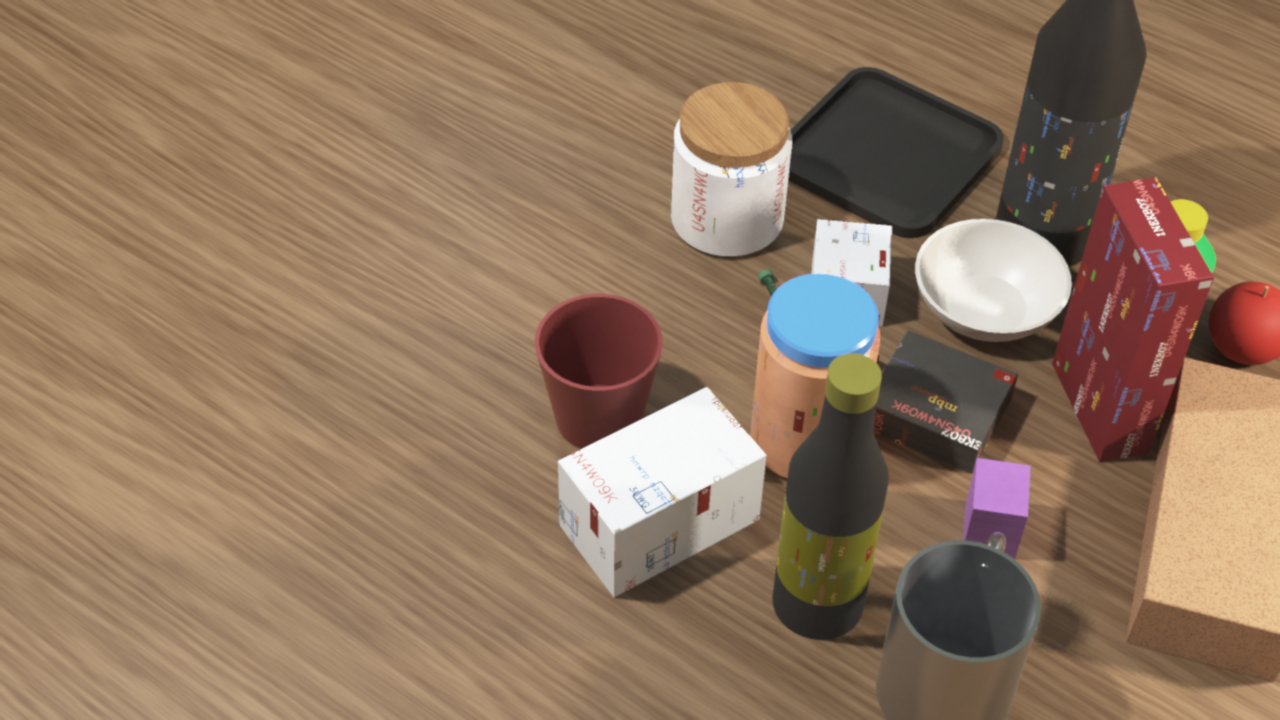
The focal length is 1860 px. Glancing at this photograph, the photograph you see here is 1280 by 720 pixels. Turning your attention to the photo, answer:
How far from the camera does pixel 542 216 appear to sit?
4.718 feet

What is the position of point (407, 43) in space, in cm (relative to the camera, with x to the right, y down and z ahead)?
(-19.6, -26.7, 156.8)

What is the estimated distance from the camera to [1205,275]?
45.60 inches

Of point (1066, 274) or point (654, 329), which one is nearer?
point (654, 329)

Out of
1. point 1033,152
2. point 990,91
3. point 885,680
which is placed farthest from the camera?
point 990,91

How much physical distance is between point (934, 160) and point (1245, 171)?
249mm

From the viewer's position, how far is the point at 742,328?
1.366 metres

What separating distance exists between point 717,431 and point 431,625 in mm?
223

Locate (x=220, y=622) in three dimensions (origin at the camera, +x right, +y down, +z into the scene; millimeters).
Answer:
(-270, 169, 1196)

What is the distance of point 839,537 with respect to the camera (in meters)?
1.107

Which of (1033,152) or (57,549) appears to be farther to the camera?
(1033,152)

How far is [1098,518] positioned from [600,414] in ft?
1.132

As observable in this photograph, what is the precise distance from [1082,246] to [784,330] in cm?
33.1

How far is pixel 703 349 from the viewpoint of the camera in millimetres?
1353

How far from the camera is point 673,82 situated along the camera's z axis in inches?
60.68

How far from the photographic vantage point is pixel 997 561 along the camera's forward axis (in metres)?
1.118

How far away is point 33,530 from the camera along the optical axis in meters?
1.240
